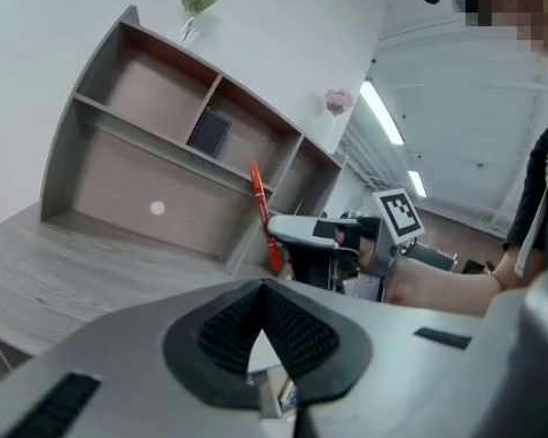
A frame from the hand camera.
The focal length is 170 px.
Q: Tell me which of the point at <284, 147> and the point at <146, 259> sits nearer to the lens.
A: I'd say the point at <146, 259>.
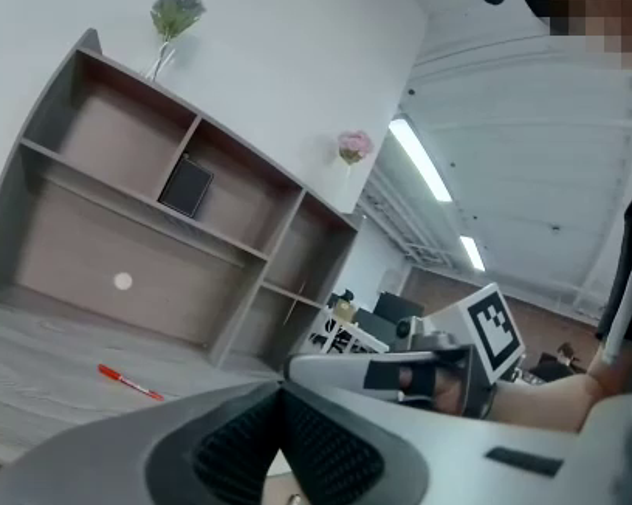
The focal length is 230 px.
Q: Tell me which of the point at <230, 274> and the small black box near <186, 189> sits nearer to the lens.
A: I'd say the small black box near <186, 189>.
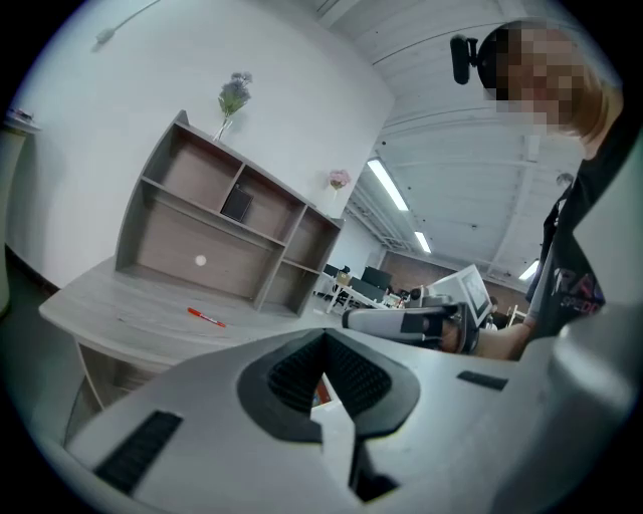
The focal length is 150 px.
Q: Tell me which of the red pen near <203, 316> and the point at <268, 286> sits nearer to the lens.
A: I'd say the red pen near <203, 316>.
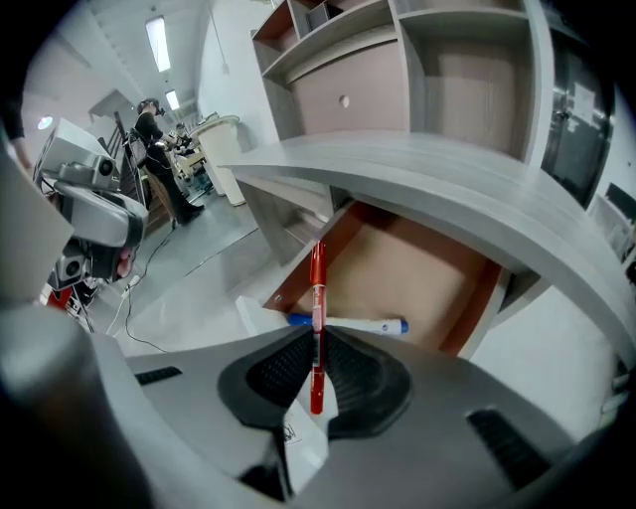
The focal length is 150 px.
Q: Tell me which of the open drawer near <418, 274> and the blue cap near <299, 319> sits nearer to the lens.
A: I'd say the open drawer.
